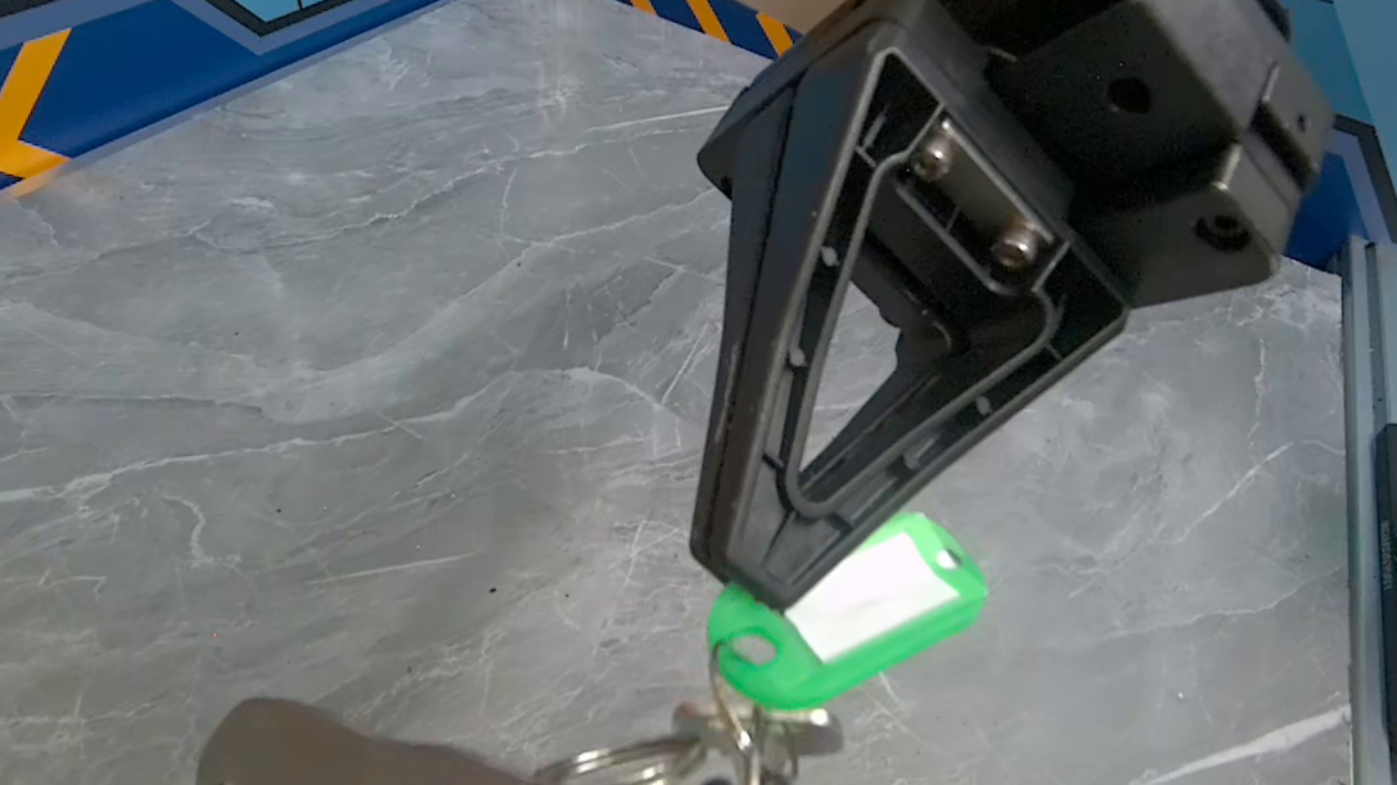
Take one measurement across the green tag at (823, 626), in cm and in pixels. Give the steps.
Physical span ≈ 4.5 cm
Edge pixels: (720, 669), (976, 563)
Apparent span = √((976 - 720)² + (669 - 563)²) = 277 px
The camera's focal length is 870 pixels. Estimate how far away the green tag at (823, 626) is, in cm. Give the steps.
Distance from the camera = focal length × physical span / apparent span = 870 × 4.5 / 277 = 14.1 cm
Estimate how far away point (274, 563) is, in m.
0.348
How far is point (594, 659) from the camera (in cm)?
33.6
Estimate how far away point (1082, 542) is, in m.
0.408
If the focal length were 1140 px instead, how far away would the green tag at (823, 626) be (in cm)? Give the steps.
Distance from the camera = focal length × physical span / apparent span = 1140 × 4.5 / 277 = 18.5 cm
